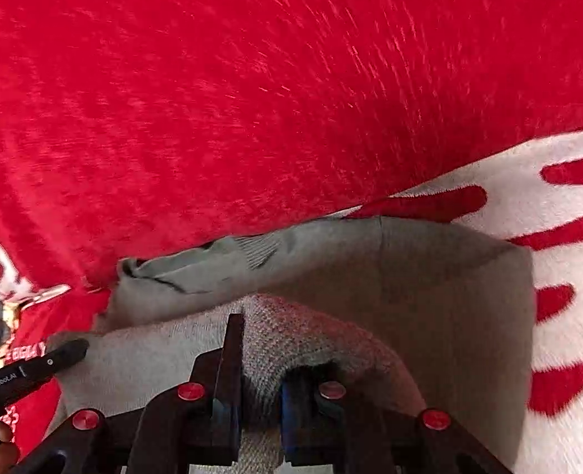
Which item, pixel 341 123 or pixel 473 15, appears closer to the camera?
pixel 473 15

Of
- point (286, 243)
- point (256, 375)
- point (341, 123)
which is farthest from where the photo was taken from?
point (286, 243)

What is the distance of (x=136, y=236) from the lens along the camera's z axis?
10.12 inches

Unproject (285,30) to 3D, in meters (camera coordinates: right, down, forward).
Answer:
(-0.001, -0.092, 0.133)

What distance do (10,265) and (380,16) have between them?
0.541m

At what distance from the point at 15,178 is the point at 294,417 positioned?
313mm

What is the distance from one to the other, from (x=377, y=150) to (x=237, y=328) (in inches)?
4.78

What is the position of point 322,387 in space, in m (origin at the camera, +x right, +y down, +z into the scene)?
(0.008, 0.037, 0.078)

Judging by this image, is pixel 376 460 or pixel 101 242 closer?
pixel 376 460

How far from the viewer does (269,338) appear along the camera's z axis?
92 millimetres

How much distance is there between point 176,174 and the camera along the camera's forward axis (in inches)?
8.07

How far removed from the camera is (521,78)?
0.128 metres

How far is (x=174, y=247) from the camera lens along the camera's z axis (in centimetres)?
26.0

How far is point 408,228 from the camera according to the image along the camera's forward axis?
185 mm

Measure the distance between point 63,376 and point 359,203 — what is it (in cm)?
24.8

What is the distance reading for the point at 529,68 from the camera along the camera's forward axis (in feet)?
0.402

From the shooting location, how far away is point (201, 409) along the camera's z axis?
71 mm

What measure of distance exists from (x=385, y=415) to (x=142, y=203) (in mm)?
213

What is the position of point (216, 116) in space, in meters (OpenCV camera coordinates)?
(-0.039, -0.065, 0.172)

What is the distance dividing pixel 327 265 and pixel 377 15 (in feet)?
0.459

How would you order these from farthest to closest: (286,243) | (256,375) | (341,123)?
1. (286,243)
2. (341,123)
3. (256,375)

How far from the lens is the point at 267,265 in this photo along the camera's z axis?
0.746ft

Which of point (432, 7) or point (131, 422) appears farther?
point (432, 7)
